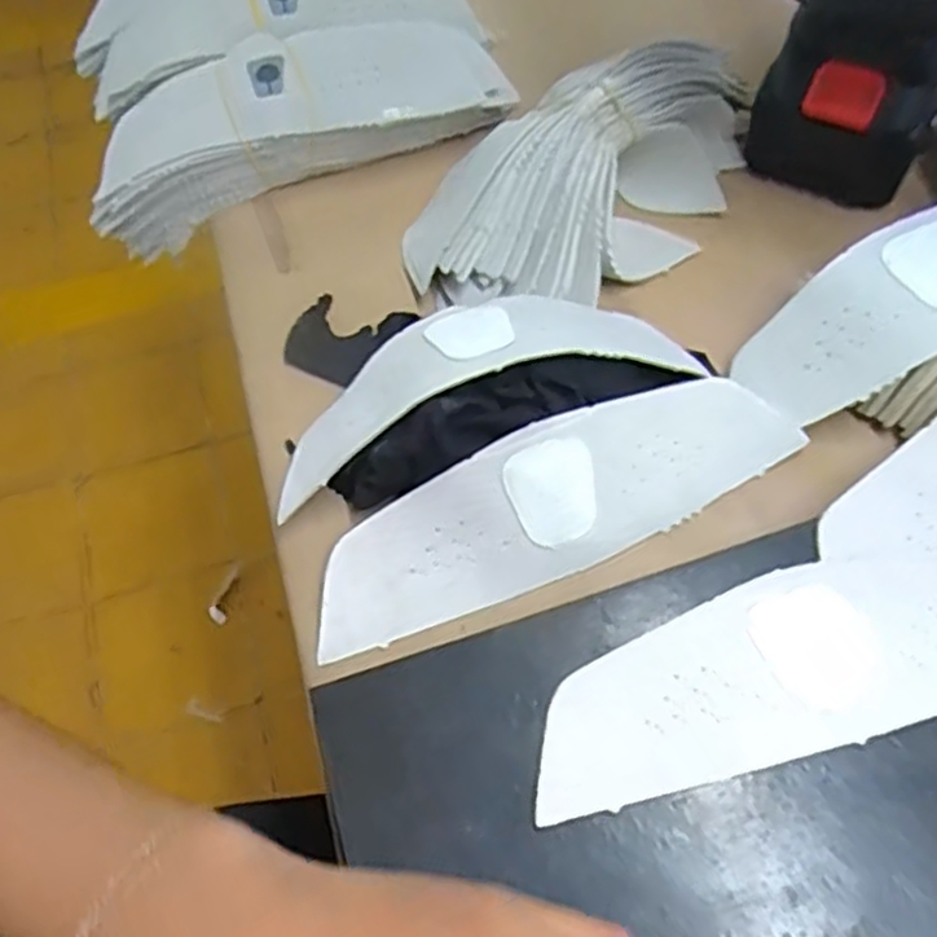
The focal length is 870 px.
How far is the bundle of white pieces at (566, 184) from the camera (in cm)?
39.9
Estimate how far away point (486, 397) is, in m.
0.331
